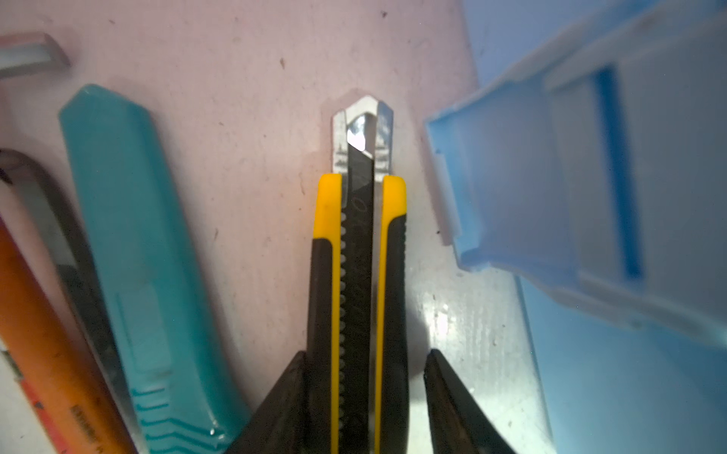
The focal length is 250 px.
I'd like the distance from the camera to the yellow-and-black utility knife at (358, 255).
0.083 m
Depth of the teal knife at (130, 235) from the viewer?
0.078 m
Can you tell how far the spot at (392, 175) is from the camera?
0.082 m
